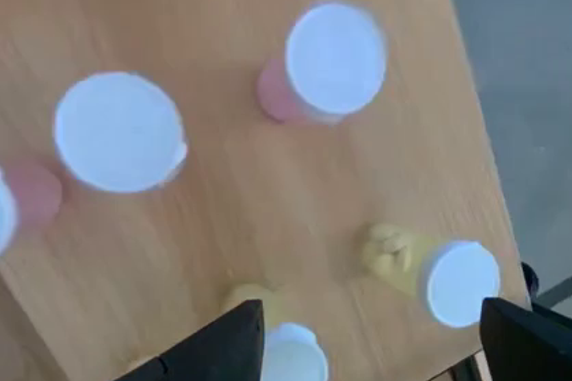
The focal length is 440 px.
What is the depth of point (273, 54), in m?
0.16
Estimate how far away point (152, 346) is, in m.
0.17
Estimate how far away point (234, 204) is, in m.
0.17
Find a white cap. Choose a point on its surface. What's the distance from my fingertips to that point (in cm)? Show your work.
Where the fingertips would meet: at (380, 318), depth ≈ 10.9 cm
White cap: at (119, 137), depth ≈ 9.8 cm
Ahead = object depth − fingertip depth = 9.8 − 10.9 = -1.1 cm
Right of the fingertips ≈ -5.9 cm
Down from the fingertips ≈ -4.2 cm
Straight-line distance = √(ahead² + right² + down²) = √((-1.1)² + (-5.9)² + (-4.2)²) = 7.3 cm
